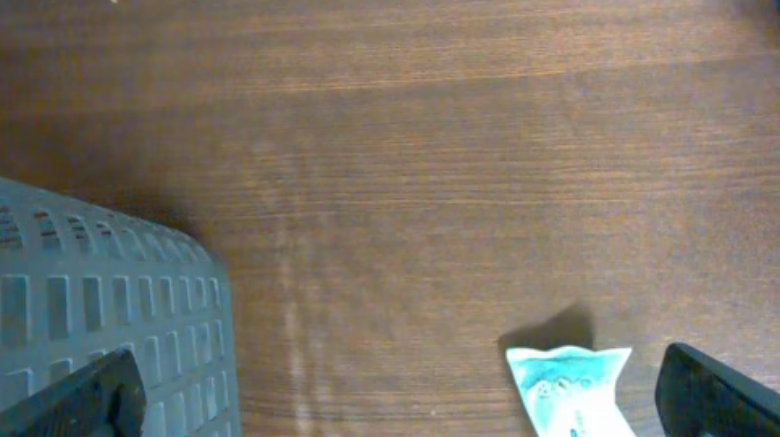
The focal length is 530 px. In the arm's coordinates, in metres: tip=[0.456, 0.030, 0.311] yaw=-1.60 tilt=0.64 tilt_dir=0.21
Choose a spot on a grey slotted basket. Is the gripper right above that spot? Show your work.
Grey slotted basket: pixel (96, 281)
Going straight down, the gripper lands at: (471, 301)
Error right in the picture ≈ -0.181 m
Error up in the picture ≈ 0.013 m
Picture right, in the arm's axes = (cos(yaw), sin(yaw)) = (cos(-1.60), sin(-1.60)) = (-0.029, -1.000)
Picture up, in the arm's axes = (-sin(yaw), cos(yaw)) = (1.000, -0.029)
Move = error right × picture right + error up × picture up = -0.181 × (-0.029, -1.000) + 0.013 × (1.000, -0.029) = (0.018, 0.181) m
New position = tip + move = (0.456, 0.030) + (0.018, 0.181) = (0.474, 0.211) m
Distance to move = √(0.018² + 0.181²) = 0.182 m
Lined up (within 0.02 m)? 0.182 ≥ 0.02, so no
